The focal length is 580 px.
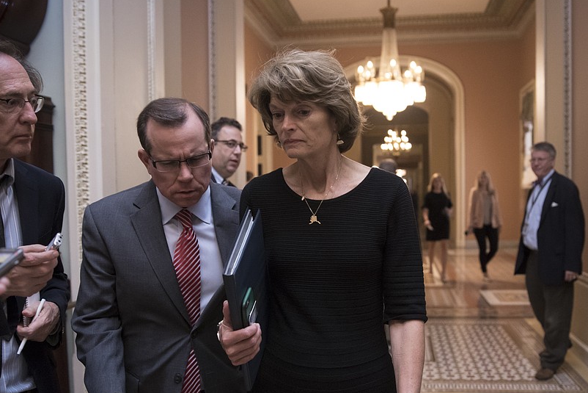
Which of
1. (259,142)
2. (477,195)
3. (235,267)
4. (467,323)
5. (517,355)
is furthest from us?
(259,142)

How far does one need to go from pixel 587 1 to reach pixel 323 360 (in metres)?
4.94

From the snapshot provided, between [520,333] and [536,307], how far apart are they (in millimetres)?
1300

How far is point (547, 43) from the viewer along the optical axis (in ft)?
20.0

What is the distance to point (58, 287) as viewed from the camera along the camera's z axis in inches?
70.7

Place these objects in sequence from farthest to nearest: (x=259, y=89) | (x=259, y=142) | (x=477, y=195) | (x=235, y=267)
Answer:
(x=259, y=142) → (x=477, y=195) → (x=259, y=89) → (x=235, y=267)

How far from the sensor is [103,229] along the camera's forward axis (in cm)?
168

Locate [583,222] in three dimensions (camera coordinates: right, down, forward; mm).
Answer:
(2462, 224, 4785)

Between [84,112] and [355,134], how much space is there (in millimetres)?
2524

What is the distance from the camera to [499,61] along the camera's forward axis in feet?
45.3

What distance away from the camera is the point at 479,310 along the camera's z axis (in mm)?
7486

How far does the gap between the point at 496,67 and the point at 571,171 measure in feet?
29.7

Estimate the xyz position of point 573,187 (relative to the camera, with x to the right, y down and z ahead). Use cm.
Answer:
(238, -7, 482)

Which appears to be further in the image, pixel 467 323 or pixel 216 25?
pixel 467 323

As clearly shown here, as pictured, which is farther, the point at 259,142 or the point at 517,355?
the point at 259,142

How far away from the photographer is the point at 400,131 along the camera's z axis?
739 inches

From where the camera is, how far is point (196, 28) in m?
5.17

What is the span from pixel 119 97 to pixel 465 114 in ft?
37.6

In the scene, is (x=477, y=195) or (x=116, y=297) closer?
(x=116, y=297)

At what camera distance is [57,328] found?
1674mm

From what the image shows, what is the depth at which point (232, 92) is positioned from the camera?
6018 mm

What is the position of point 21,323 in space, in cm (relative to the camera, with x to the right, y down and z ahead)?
(-76, 35, 161)

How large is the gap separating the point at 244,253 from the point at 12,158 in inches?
35.9
